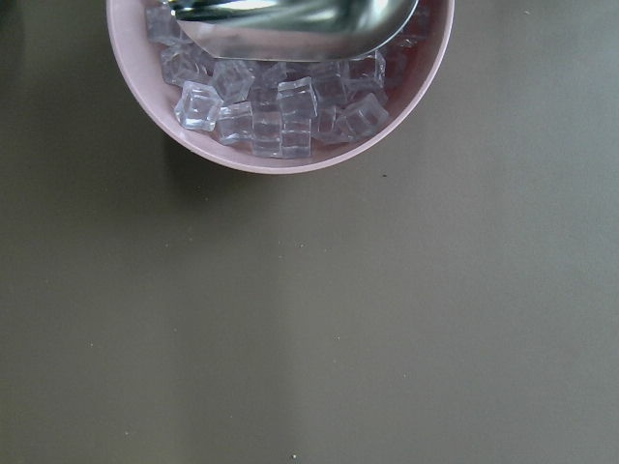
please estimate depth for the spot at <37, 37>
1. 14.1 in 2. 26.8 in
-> 1.
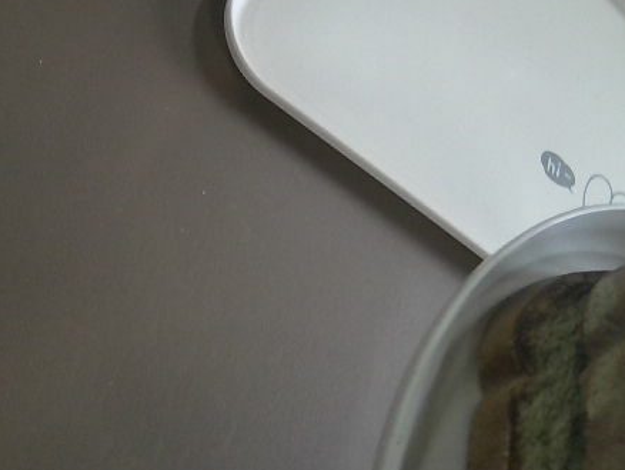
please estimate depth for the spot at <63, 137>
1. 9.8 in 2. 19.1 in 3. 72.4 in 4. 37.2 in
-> 1.
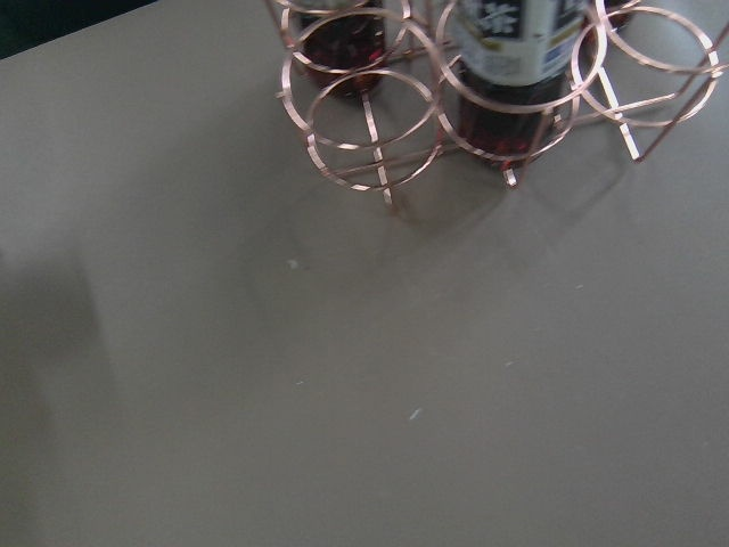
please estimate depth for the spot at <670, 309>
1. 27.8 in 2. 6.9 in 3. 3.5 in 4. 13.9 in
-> 4.
